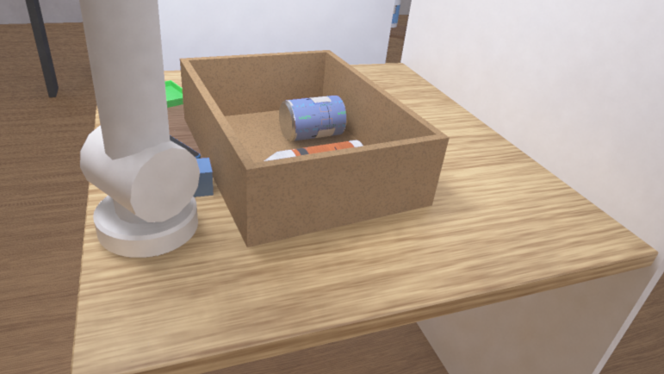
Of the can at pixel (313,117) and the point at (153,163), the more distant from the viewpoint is the can at pixel (313,117).
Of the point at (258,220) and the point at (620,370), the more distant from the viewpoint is the point at (620,370).
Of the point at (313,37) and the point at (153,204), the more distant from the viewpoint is the point at (313,37).
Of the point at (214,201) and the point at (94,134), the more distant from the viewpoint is the point at (214,201).
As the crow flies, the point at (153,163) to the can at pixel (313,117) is 0.361 metres.
